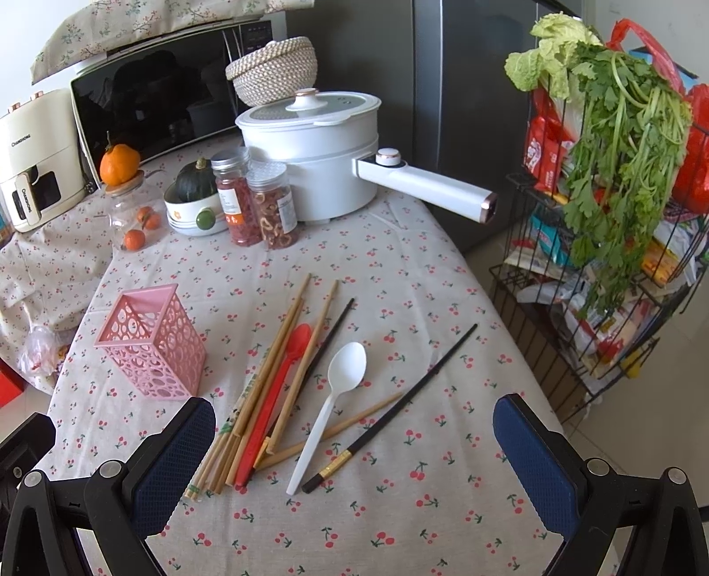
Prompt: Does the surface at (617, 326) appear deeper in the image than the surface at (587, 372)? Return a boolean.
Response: false

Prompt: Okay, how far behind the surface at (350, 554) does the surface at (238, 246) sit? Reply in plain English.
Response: Around 0.306 m, I think.

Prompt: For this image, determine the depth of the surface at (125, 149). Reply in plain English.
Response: Estimated at 0.426 m.

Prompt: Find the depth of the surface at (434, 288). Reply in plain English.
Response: Maybe 0.409 m.

